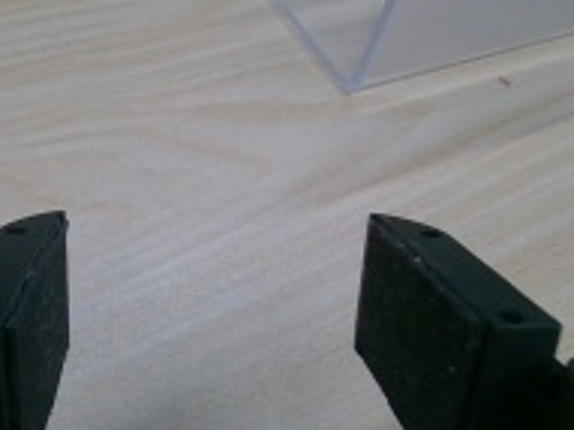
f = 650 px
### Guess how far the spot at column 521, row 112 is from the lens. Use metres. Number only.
0.214

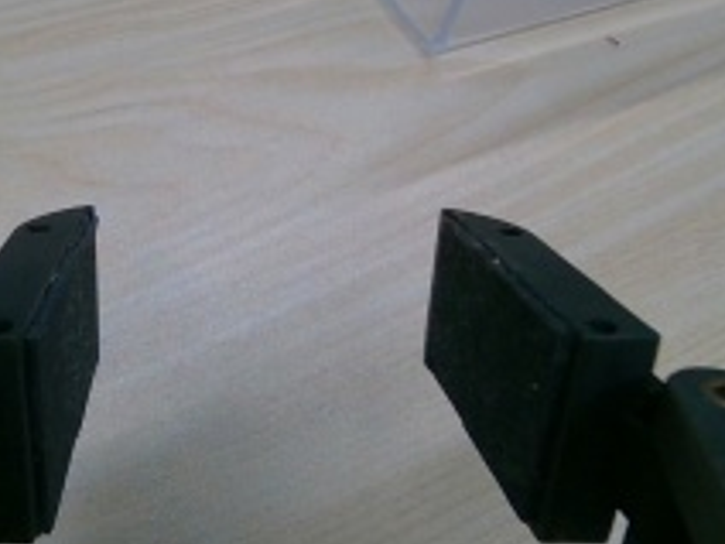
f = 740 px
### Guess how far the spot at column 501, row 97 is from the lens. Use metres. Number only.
0.193

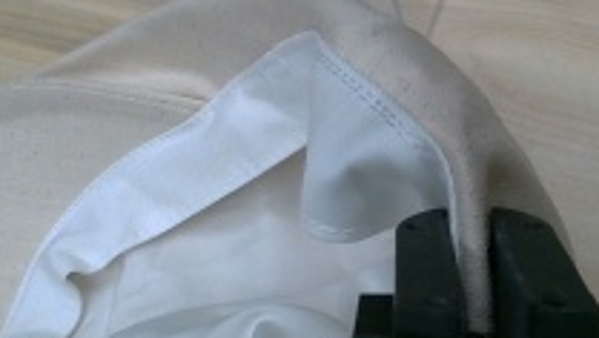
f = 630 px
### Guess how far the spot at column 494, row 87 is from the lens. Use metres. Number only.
0.224

